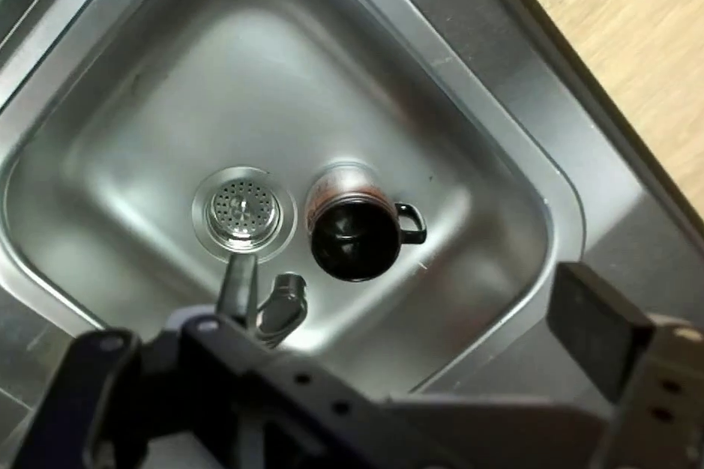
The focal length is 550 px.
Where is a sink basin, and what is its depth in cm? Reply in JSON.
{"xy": [244, 70], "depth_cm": 55.6}
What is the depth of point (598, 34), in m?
0.45
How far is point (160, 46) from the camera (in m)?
0.53
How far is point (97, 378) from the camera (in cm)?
9.7
